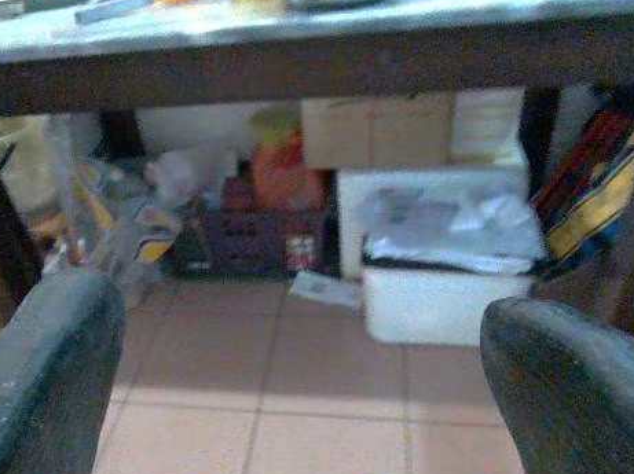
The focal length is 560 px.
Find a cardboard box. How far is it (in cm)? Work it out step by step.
Location: (351, 132)
Edges: (303, 131), (450, 131)
Size in the image = 450 - 303 = 147 px
Physical size: about 28.1 cm
Distance = focal length * physical size / size in the image = 560 * 28.1 / 147 = 107.0 cm
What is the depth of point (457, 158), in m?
1.109
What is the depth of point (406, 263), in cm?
95.7
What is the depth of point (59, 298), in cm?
8.4
